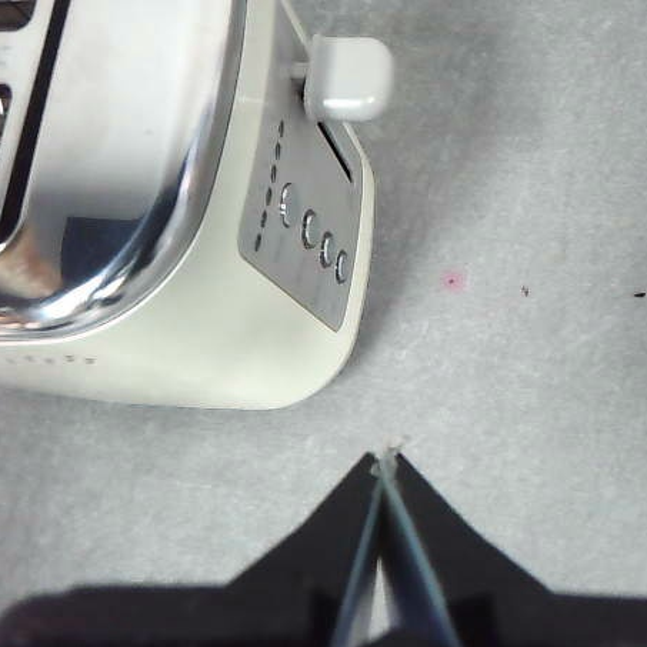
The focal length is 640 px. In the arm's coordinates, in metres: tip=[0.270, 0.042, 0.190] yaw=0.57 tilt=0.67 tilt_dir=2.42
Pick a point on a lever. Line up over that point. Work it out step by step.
Lever: pixel (343, 79)
Going straight down, the gripper lands at: (469, 497)
Offset right in the picture ≈ -0.027 m
Offset up in the picture ≈ 0.128 m
Picture right, in the arm's axes = (cos(yaw), sin(yaw)) = (cos(0.57), sin(0.57)) = (0.842, 0.540)
Picture up, in the arm's axes = (-sin(yaw), cos(yaw)) = (-0.540, 0.842)
Move = offset right · picture right + offset up · picture up = -0.027 · (0.842, 0.540) + 0.128 · (-0.540, 0.842) = (-0.092, 0.093) m
Goal = tip + move = (0.270, 0.042) + (-0.092, 0.093) = (0.178, 0.135) m
Length of the move = √((-0.092)² + 0.093²) = 0.131 m
Already lined up (within 0.02 m)? 0.131 ≥ 0.02, so no
